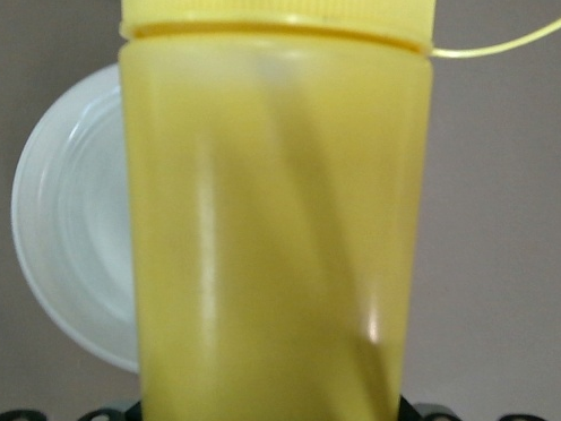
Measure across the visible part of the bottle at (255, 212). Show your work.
Physical size ~ 5.6 cm
Edge pixels: (130, 212), (417, 212)
Size in pixels = 417 - 130 = 287 px
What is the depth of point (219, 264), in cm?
7.6
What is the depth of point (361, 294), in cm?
8.2
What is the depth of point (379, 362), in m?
0.089
